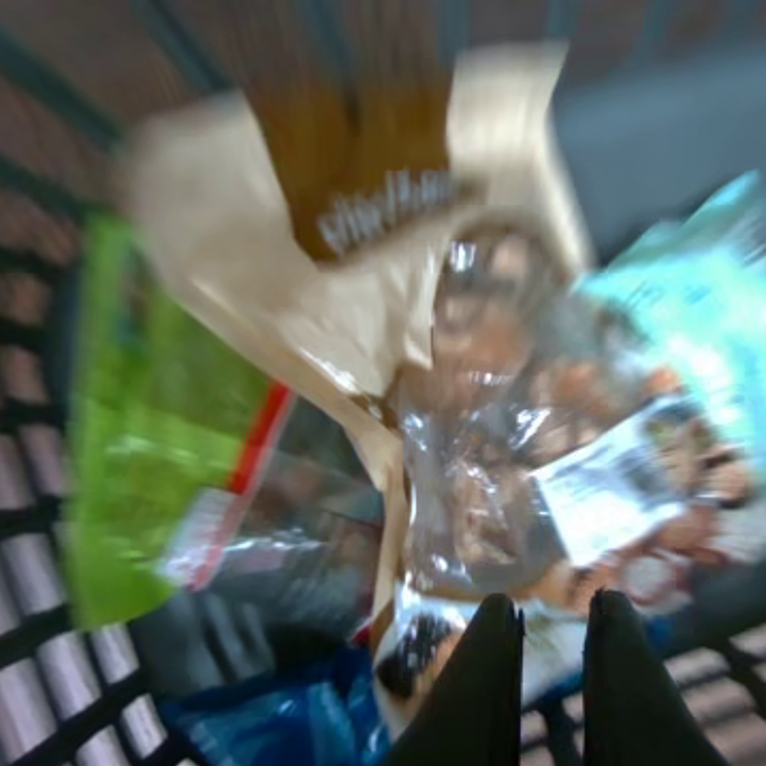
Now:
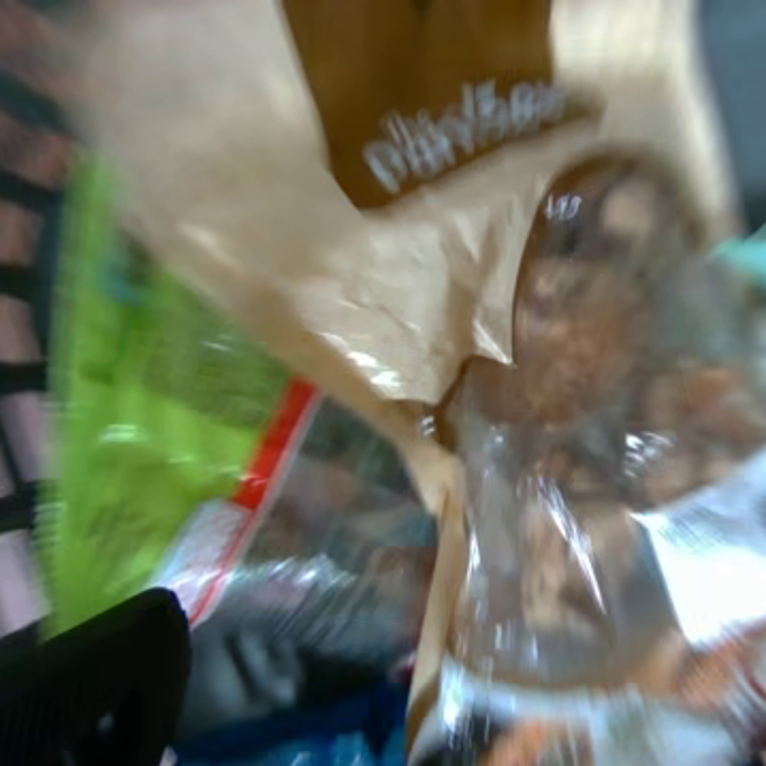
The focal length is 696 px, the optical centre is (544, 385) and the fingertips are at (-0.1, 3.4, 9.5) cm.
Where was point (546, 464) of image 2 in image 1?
[463, 439]
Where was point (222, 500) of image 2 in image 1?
[216, 488]
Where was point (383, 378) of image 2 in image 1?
[343, 378]
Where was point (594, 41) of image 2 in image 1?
[478, 138]
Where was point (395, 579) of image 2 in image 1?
[355, 542]
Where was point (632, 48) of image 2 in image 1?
[507, 141]
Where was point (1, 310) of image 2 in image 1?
[18, 359]
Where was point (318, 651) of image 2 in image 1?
[291, 617]
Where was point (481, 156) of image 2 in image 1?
[402, 223]
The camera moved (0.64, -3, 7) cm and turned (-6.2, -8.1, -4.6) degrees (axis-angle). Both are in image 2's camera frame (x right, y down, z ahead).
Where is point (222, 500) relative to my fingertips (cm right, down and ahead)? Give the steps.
Match in image 1: (216, 488)
Lens distortion: small
Corrected for the turn = (216, 488) rotated by (6.2, 8.1, 4.6) degrees = (328, 387)
Parallax in y = 387 - 500 = -113 px
Pixels from centre = 387 - 385 = 2 px
Depth = (focal length * move down - pixels from centre * move ahead) / parallax = (696 * (-3) - 2 * 7) / (-113) = (-2088 - 14) / (-113) = -2102 / (-113) = 18.6 cm
Right of the camera = (x - centre x) * depth / focal length = (222 - 544) * 18.6 / 696 = -8.6 cm
Down from the camera = (y - centre y) * depth / focal length = (500 - 385) * 18.6 / 696 = 3.1 cm
Offset = (right, down, depth) - fingertips = (-8.6, 3.1, 18.6) - (-0.1, 3.4, 9.5) = (-8.5, -0.3, 9.1) cm
Between the fingers? no
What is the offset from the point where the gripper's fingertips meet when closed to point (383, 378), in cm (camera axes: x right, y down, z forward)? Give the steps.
Match in image 1: (343, 378)
Lens distortion: small
Corrected for the turn = (343, 378) rotated by (6.2, 8.1, 4.6) degrees = (449, 292)
Parallax in y = 292 - 378 = -86 px
Pixels from centre = 292 - 385 = -93 px
Depth = (focal length * move down - pixels from centre * move ahead) / parallax = (696 * (-3) - (-93) * 7) / (-86) = (-2088 - (-651)) / (-86) = -1437 / (-86) = 16.7 cm
Right of the camera = (x - centre x) * depth / focal length = (383 - 544) * 16.7 / 696 = -3.9 cm
Down from the camera = (y - centre y) * depth / focal length = (378 - 385) * 16.7 / 696 = -0.2 cm
Offset = (right, down, depth) - fingertips = (-3.9, -0.2, 16.7) - (-0.1, 3.4, 9.5) = (-3.8, -3.6, 7.2) cm
Between the fingers? no
